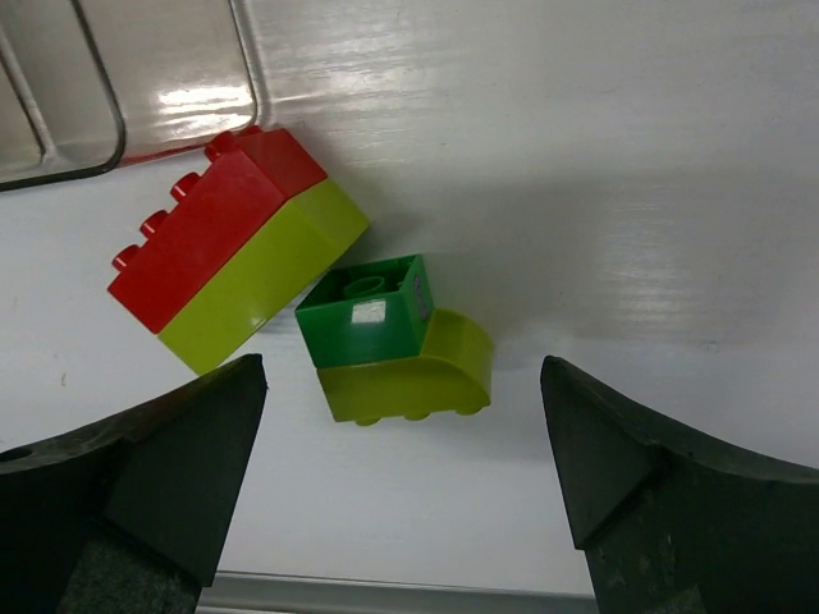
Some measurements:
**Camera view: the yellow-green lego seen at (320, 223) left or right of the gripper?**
Left.

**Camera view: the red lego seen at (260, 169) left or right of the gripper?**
Left.

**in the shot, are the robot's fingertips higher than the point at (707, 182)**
No.

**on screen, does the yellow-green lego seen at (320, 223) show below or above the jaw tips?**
Above.

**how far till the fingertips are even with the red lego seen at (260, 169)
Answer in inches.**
0.9 inches.

